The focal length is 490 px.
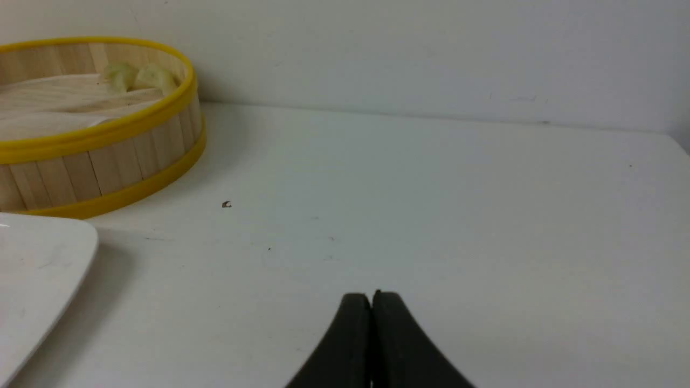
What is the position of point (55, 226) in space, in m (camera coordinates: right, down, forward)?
(-0.211, 0.017, 0.347)

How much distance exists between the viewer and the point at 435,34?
49.3cm

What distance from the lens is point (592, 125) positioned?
527mm

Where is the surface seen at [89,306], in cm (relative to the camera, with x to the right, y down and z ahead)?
(-16.8, 6.6, 31.0)

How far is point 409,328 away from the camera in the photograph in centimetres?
9.6

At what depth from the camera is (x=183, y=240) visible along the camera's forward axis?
363mm

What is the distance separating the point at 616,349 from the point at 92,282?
33.4 cm

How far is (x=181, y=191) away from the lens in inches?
16.25

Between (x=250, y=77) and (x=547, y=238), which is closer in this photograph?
(x=547, y=238)

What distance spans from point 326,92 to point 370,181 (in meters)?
0.17

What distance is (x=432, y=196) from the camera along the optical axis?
415mm

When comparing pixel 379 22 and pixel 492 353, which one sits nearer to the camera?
pixel 492 353

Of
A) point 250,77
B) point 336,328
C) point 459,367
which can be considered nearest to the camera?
point 336,328

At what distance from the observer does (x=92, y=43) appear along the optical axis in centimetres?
52.1

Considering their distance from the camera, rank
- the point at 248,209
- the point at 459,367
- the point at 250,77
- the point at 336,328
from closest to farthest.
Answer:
1. the point at 336,328
2. the point at 459,367
3. the point at 248,209
4. the point at 250,77

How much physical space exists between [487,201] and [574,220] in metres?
0.07

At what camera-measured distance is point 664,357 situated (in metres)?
0.29

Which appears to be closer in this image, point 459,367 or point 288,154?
point 459,367

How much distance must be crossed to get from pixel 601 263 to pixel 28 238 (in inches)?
15.91

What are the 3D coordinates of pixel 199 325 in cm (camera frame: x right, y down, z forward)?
(-9.5, 7.5, 30.0)

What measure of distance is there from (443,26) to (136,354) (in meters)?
0.40

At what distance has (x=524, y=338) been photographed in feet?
0.98

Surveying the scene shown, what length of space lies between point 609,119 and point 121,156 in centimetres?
47.6
